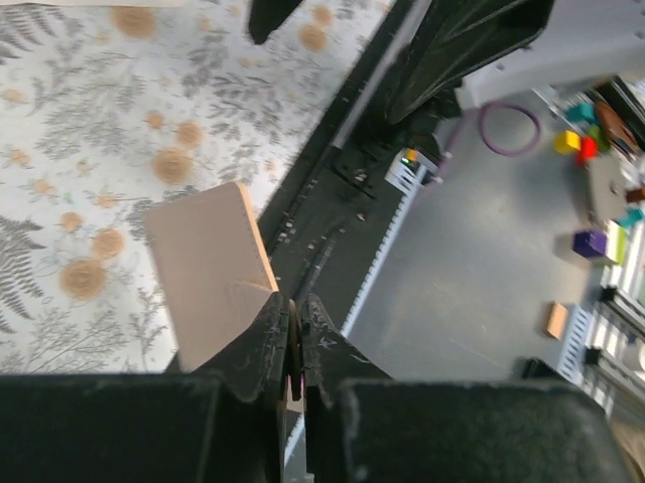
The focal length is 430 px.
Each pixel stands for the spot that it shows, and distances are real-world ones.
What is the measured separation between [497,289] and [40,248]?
1.868ft

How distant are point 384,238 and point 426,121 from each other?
0.501 ft

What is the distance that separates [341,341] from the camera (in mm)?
97

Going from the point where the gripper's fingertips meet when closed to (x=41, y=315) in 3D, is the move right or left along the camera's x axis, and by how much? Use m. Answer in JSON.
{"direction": "left", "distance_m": 0.250}

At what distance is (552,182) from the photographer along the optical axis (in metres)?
0.719

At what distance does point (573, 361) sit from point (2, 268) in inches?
29.56

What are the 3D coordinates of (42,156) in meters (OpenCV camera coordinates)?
(-0.273, -0.083, 0.407)

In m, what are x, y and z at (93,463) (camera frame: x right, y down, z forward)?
(-0.016, 0.015, 0.029)

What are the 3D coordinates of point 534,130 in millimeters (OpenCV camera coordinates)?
(345, -181, 721)

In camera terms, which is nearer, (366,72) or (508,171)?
(366,72)

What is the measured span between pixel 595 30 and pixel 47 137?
52.0 centimetres

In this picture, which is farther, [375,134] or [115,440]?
[375,134]

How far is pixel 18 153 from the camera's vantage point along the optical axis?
1.307 feet

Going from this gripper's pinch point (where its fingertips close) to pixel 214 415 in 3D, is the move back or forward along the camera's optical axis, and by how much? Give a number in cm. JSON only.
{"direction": "back", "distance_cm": 11.2}

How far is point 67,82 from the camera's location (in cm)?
42.8

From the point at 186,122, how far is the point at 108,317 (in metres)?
0.225

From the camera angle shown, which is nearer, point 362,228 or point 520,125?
point 362,228

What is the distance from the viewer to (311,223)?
520 mm

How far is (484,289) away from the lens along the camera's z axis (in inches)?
24.31

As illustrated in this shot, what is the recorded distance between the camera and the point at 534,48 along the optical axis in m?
0.413

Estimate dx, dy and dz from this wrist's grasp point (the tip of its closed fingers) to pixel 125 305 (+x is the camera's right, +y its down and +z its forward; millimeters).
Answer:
(-185, 43, 268)

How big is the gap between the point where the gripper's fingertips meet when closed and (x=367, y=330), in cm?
39.2

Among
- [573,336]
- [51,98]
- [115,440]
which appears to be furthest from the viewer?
[573,336]

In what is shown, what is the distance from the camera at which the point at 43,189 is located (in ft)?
1.321

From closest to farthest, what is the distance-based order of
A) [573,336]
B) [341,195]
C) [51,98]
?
1. [51,98]
2. [341,195]
3. [573,336]

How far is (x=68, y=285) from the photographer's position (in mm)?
398

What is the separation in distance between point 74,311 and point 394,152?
0.422 metres
